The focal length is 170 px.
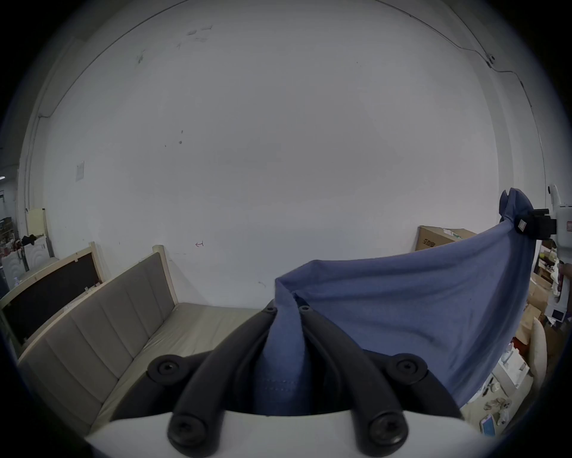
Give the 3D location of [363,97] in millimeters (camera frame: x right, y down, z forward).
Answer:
(407, -693, 652)

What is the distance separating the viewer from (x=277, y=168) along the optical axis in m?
0.746

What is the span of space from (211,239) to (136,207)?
56.0 cm

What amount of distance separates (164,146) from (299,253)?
0.937m

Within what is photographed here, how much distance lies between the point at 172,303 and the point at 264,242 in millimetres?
709

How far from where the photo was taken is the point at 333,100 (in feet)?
2.168

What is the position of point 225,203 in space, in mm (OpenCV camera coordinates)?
(-295, -126, 781)

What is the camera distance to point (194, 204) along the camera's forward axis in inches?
30.60

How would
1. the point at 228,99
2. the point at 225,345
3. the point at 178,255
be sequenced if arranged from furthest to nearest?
the point at 178,255 > the point at 228,99 > the point at 225,345

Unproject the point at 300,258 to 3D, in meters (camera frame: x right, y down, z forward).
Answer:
(0.072, 0.148, 0.850)

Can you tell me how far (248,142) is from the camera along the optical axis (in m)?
0.713

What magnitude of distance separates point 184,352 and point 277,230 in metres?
0.740

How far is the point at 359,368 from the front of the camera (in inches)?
1.72

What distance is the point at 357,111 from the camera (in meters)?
0.674

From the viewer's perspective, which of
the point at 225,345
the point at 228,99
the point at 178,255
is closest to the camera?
the point at 225,345

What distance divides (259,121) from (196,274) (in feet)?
2.894

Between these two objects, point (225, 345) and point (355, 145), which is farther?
point (355, 145)

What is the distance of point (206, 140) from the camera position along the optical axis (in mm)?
703

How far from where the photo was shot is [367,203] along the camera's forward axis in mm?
789

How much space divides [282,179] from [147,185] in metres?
0.784

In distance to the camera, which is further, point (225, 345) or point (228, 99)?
point (228, 99)

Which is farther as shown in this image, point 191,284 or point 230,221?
point 191,284

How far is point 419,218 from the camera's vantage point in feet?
2.652
